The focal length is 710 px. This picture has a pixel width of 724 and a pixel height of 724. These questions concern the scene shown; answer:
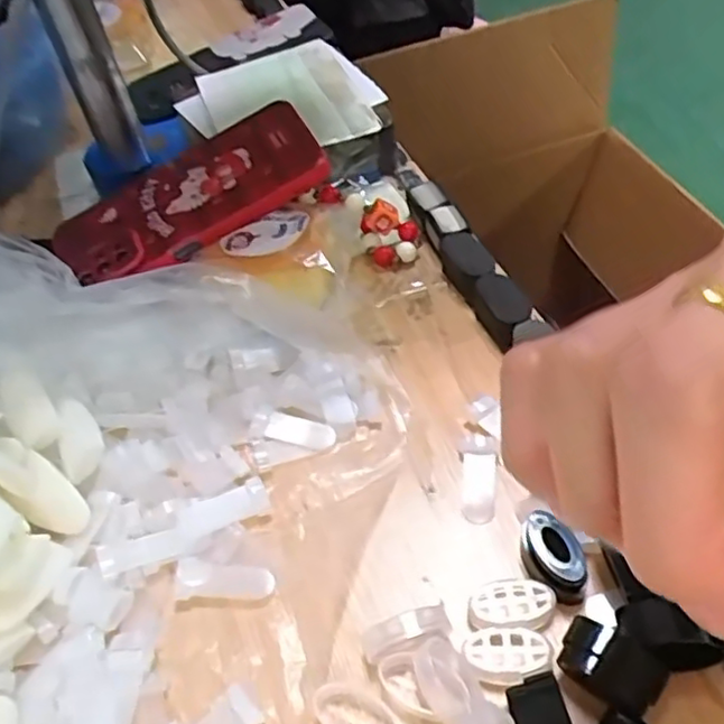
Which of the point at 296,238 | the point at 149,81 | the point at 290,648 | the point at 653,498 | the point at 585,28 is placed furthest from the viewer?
the point at 585,28

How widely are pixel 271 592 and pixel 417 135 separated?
0.704 meters

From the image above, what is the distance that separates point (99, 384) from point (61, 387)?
0.056 ft

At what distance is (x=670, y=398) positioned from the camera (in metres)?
0.113

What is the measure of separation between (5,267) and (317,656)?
0.731 feet

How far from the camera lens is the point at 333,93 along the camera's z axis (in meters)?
0.468

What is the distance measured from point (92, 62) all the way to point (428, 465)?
290mm

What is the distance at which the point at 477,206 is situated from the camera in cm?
98.6

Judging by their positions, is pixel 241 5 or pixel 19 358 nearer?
pixel 19 358

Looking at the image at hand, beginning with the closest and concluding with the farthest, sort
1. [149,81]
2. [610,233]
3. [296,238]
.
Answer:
[296,238]
[149,81]
[610,233]

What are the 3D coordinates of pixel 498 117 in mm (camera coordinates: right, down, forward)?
(174, -313, 911)

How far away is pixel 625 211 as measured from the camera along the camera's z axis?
1.050 m

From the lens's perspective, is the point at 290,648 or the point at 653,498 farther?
the point at 290,648

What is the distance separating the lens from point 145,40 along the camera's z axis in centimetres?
61.6

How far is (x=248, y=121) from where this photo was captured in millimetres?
423

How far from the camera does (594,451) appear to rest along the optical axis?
0.130 m

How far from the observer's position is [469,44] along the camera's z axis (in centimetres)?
82.6

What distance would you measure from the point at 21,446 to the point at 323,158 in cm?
20.8

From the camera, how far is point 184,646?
10.83 inches

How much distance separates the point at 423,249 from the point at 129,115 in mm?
197

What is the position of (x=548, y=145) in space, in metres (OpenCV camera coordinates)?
(0.256, -0.298, 0.978)

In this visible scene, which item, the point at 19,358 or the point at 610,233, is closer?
the point at 19,358

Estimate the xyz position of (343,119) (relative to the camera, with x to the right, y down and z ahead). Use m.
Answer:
(-0.012, -0.152, 0.445)
